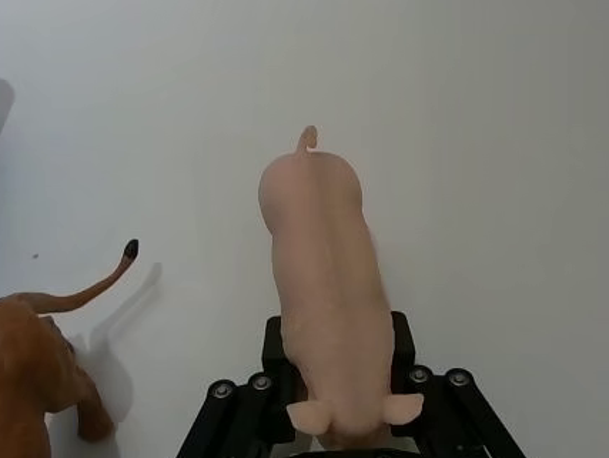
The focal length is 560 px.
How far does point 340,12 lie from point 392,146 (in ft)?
0.273

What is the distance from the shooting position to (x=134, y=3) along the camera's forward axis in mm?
264

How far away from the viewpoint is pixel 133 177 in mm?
213

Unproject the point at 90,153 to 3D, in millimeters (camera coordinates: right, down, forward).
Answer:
(-83, -29, 218)

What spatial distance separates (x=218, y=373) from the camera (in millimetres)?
177

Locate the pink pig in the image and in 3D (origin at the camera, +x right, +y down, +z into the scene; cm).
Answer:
[321, 253], at (0.5, 0.6, 15.3)

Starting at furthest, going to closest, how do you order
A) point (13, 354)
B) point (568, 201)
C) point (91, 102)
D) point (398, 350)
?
1. point (91, 102)
2. point (568, 201)
3. point (398, 350)
4. point (13, 354)

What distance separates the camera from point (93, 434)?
165 millimetres

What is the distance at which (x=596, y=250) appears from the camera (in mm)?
199

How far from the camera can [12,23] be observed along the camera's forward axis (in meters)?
0.256

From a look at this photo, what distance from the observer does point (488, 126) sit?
227 millimetres

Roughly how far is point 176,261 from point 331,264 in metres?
0.067

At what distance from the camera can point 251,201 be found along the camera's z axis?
0.683 feet

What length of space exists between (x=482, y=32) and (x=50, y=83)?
19.5cm

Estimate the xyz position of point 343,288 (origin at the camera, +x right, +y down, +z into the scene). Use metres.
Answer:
(0.010, 0.016, 0.151)

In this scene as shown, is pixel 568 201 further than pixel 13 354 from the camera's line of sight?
Yes

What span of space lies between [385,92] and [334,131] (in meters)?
0.032

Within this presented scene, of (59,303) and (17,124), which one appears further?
(17,124)
